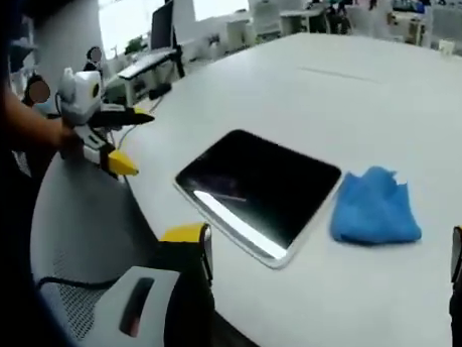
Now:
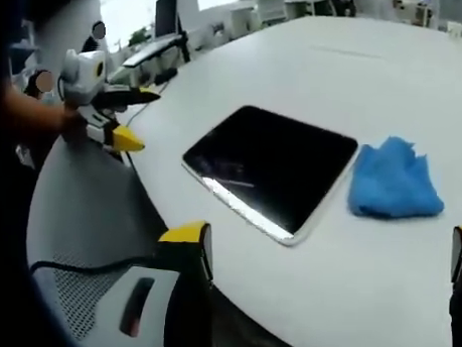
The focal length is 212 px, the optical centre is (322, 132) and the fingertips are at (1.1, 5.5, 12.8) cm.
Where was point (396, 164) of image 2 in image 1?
[377, 193]
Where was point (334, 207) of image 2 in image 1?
[318, 233]
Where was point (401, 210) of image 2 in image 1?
[381, 237]
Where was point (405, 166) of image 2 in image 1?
[386, 195]
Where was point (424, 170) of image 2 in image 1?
[404, 199]
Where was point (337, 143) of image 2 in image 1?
[322, 171]
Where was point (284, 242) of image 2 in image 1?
[270, 265]
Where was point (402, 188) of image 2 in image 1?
[382, 216]
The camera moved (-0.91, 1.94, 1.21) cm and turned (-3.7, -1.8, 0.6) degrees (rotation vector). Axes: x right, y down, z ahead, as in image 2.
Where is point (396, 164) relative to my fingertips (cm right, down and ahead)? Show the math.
Same point in image 1: (377, 193)
Lens distortion: too large to triangulate
Depth by eye ≈ 21.6 cm
Right of the camera ≈ 7.9 cm
Down from the camera ≈ 3.4 cm
From the fingertips = (right, down, depth) - fingertips = (7.9, 3.4, 21.6) - (1.1, 5.5, 12.8) = (6.8, -2.1, 8.8) cm
Between the fingers? no
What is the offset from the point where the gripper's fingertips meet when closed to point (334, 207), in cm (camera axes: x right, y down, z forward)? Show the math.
Same point in image 1: (318, 233)
Lens distortion: too large to triangulate
Depth by eye ≈ 21.3 cm
Right of the camera ≈ 1.3 cm
Down from the camera ≈ 7.8 cm
From the fingertips = (right, down, depth) - fingertips = (1.3, 7.8, 21.3) - (1.1, 5.5, 12.8) = (0.2, 2.3, 8.5) cm
Between the fingers? no
